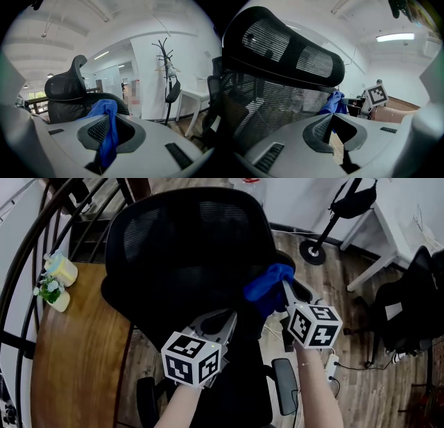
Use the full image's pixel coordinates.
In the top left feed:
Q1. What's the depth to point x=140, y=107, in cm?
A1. 123.0 cm

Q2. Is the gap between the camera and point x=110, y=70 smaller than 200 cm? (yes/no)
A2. No

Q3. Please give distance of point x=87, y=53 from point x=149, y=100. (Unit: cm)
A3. 264.3 cm

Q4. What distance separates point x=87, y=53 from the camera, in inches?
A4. 70.3 in

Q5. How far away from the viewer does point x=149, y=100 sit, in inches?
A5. 40.3 in

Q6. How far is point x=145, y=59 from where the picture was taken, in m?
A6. 0.955 m

